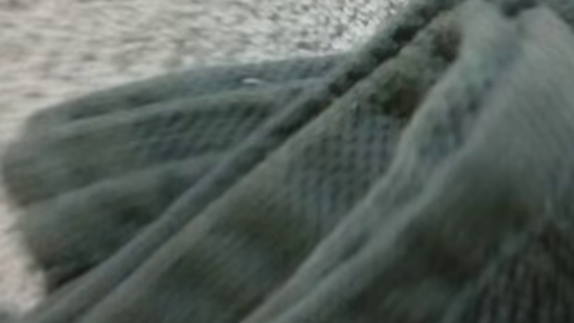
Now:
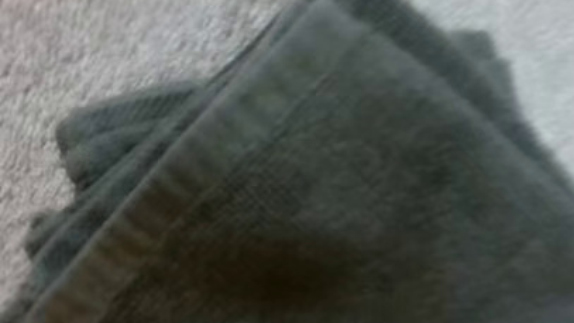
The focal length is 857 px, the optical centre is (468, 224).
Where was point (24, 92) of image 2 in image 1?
out of view
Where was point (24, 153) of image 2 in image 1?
out of view
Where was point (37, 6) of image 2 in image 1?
out of view
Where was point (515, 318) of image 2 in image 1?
out of view
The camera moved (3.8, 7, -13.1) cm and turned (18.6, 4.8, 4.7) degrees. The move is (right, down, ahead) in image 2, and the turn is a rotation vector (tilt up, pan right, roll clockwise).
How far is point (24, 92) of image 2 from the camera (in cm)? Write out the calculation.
Same point in image 1: out of view, so can't triangulate
Depth by eye ≈ 28.8 cm
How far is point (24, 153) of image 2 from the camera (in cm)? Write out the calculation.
Same point in image 1: out of view, so can't triangulate
Depth by eye ≈ 28.8 cm
